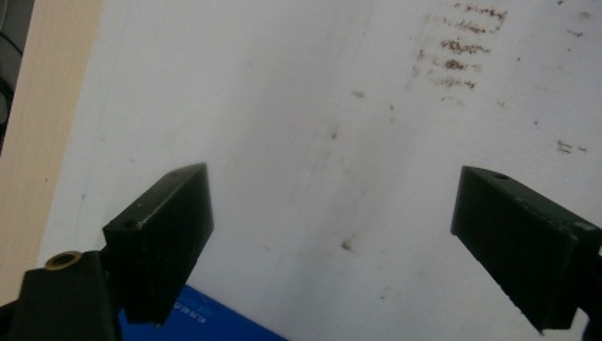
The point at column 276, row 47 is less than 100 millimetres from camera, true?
No.
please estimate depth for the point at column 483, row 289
196 millimetres.
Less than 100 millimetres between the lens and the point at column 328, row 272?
No.
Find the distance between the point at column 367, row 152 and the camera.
206 millimetres.
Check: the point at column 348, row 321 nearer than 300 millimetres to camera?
Yes.
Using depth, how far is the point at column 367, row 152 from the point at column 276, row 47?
96 millimetres.
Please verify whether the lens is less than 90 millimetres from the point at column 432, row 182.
No.
